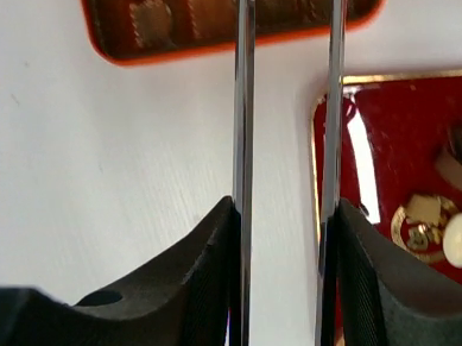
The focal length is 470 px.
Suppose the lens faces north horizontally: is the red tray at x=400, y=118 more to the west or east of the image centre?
east
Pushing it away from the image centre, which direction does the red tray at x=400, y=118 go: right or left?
right
